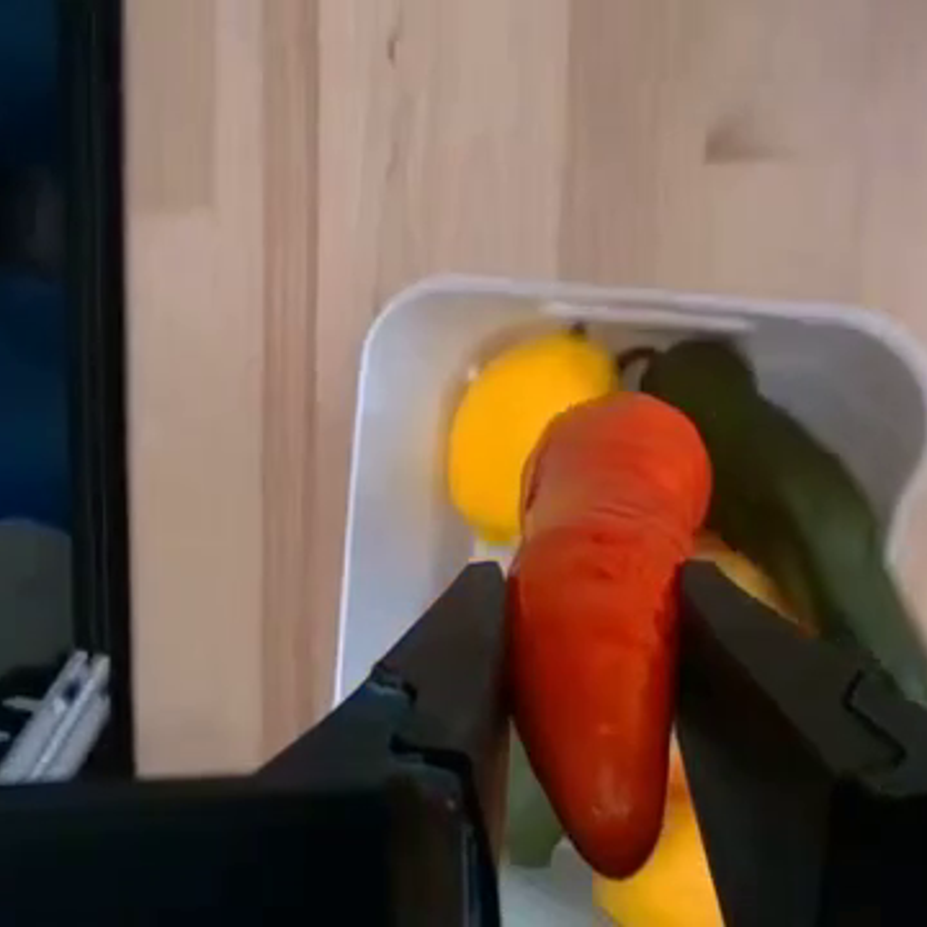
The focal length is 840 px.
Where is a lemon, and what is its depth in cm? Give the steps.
Pixel: (547, 374)
Endpoints: (459, 511), (578, 331)
Span in the image = √((578 − 459)² + (511 − 331)²) = 216 px
Physical span ≈ 6.4 cm
Distance = focal length × physical span ÷ span in the image = 840 × 6.4 ÷ 216 = 24.9 cm
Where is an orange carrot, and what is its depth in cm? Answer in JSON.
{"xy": [616, 480], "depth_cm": 11.3}
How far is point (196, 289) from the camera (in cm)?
33.5
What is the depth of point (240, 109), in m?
0.32
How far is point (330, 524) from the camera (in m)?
0.32
